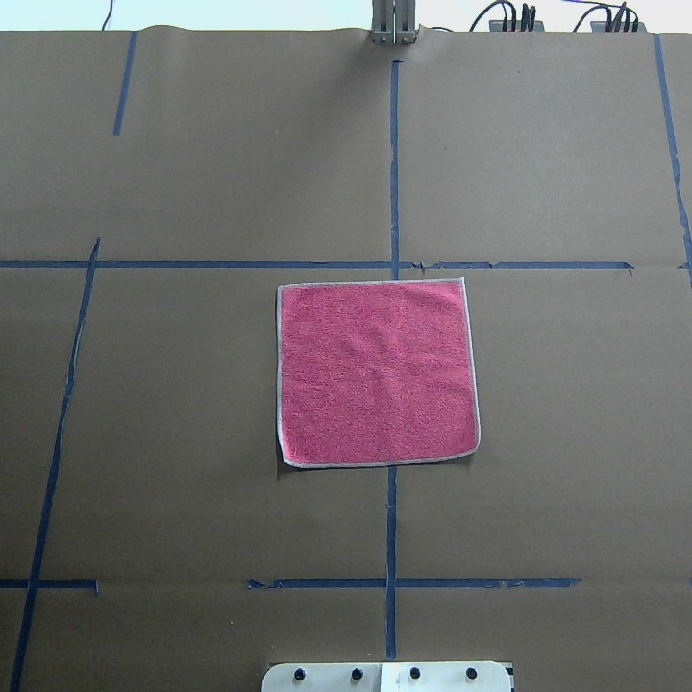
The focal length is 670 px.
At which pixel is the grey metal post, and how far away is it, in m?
(394, 22), 0.991 m
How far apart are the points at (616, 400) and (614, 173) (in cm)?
33.1
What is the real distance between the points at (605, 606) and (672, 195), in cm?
55.5
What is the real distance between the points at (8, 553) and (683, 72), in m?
1.115
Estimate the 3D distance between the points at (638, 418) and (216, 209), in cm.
62.3
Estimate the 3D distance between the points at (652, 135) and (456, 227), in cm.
32.7
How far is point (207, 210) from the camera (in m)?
0.929
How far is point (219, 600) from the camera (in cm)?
74.5
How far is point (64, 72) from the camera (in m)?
1.011
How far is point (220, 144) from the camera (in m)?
0.968
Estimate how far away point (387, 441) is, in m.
0.807
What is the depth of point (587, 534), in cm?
77.7
